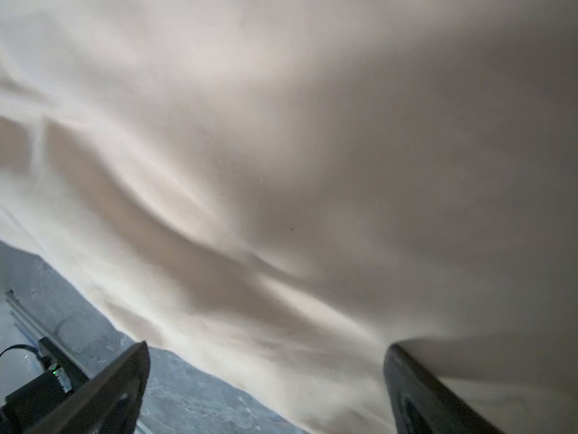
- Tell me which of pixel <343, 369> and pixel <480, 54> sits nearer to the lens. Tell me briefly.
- Should be pixel <480, 54>.
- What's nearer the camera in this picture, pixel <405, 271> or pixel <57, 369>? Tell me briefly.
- Pixel <405, 271> is closest.
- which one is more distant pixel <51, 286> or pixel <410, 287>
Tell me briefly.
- Pixel <51, 286> is farther.
